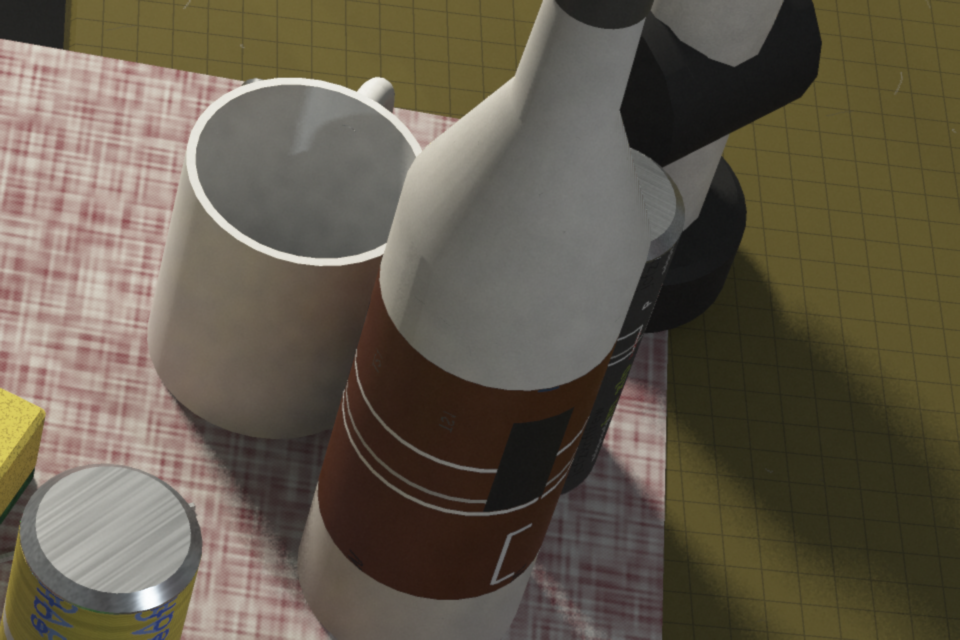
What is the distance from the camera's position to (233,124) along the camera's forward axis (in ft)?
4.286

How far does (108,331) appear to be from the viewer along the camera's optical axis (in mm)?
1340

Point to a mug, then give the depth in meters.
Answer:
(255,301), 1.272 meters

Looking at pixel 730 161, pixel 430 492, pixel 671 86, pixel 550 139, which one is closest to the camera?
pixel 550 139

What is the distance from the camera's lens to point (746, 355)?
1.395 meters

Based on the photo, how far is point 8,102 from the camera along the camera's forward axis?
1.397 m

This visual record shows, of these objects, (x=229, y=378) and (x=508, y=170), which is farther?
(x=229, y=378)

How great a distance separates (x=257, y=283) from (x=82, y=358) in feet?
0.310

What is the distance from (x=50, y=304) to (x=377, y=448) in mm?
184

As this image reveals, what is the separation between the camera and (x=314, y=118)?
1.317 metres

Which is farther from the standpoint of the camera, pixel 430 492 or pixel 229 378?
pixel 229 378

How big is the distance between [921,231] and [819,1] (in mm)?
118

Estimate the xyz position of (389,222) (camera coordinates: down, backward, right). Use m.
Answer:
(-0.033, -1.326, -0.031)

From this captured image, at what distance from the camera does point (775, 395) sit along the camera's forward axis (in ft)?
4.547

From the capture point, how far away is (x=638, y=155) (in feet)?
4.127

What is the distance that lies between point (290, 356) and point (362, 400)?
9.0cm

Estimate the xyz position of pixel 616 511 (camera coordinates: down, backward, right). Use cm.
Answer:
(6.6, -133.6, 4.7)

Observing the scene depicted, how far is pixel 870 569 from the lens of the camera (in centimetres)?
134.5
